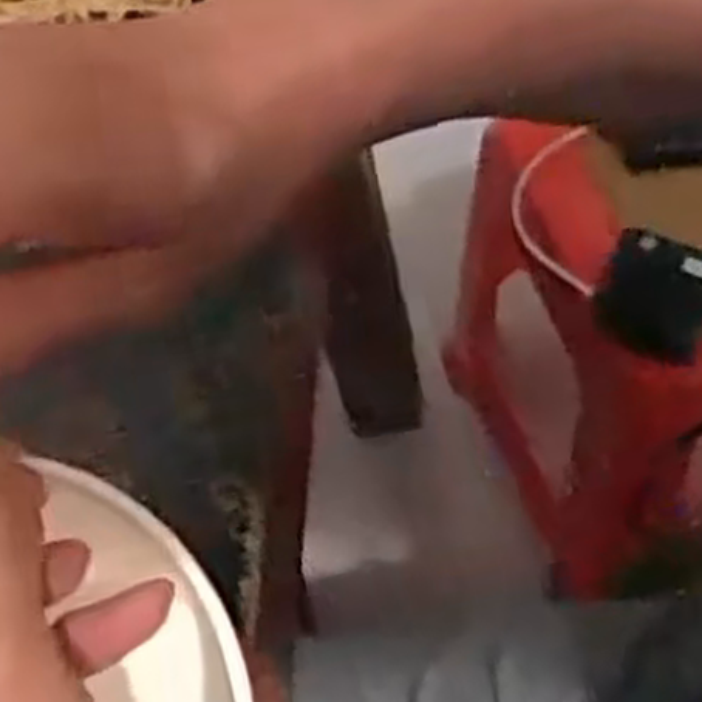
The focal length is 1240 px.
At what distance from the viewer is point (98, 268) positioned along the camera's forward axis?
31.5 cm

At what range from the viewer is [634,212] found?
86.4cm

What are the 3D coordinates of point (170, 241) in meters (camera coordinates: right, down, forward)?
(-0.045, -0.027, 0.323)

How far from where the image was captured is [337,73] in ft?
1.147

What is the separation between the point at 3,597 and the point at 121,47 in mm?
147

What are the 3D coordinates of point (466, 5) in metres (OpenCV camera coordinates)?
(0.035, -0.101, 0.372)

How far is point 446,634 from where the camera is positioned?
0.655 m

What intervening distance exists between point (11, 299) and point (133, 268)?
3.0 centimetres

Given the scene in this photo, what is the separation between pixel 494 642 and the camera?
25.07 inches

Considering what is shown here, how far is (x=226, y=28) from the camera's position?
1.142ft

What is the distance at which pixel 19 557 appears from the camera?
27.8 centimetres

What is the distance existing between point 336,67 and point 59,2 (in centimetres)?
28.0

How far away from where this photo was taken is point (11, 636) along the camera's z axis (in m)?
0.261

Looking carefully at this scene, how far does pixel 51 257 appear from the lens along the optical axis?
1.023 ft

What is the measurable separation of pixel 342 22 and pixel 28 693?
0.203 meters

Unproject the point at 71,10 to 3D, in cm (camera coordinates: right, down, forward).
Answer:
(-12.3, -15.2, 58.7)
